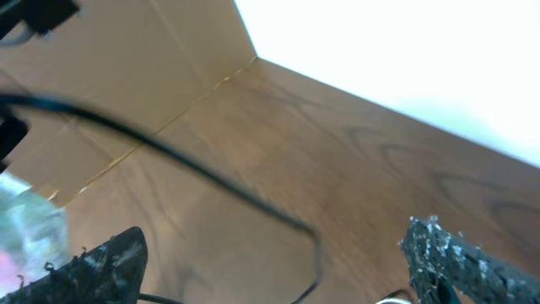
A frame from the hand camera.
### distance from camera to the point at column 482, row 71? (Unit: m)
Maybe 0.409 meters.

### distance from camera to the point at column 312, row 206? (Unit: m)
Maybe 0.536 meters.

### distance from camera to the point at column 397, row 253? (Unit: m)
Maybe 0.431 meters.

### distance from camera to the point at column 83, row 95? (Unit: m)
Maybe 0.736 meters.

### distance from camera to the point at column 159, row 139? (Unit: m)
Maybe 0.876 meters.

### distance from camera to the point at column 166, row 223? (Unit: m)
Maybe 0.643 meters.

